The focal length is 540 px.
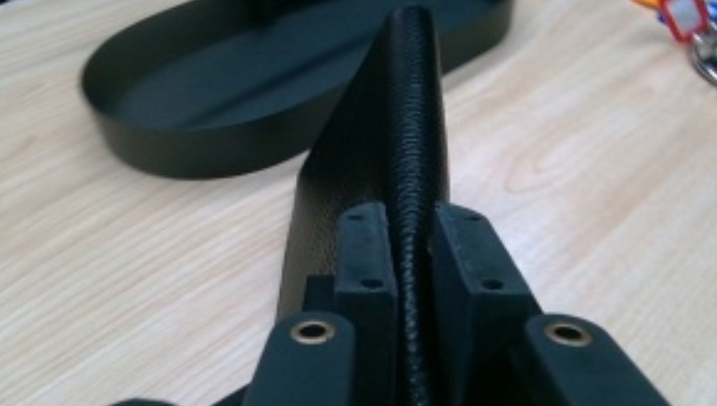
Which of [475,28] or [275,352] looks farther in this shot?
[475,28]

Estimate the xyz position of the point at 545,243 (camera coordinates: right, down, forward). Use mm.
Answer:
(78, 17, 225)

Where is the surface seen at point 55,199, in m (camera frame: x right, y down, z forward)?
(-0.152, -0.002, 0.267)

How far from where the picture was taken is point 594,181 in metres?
0.25

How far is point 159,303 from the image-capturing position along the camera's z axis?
0.21 m

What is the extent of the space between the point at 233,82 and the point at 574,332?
30.4 centimetres

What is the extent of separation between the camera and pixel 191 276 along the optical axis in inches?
8.85

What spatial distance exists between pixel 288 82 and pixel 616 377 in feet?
0.98

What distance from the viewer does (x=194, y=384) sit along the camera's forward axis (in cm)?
18.7

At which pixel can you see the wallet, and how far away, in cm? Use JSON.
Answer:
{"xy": [414, 132], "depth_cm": 15.2}

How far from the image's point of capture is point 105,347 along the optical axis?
0.658 feet

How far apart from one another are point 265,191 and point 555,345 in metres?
0.21

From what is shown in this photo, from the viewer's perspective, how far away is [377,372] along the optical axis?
0.08 m

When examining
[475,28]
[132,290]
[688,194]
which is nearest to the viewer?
[132,290]

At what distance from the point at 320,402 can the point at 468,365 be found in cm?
2.8

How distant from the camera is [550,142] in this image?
10.84 inches

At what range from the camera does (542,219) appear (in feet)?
0.77

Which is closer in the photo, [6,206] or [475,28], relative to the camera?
[6,206]
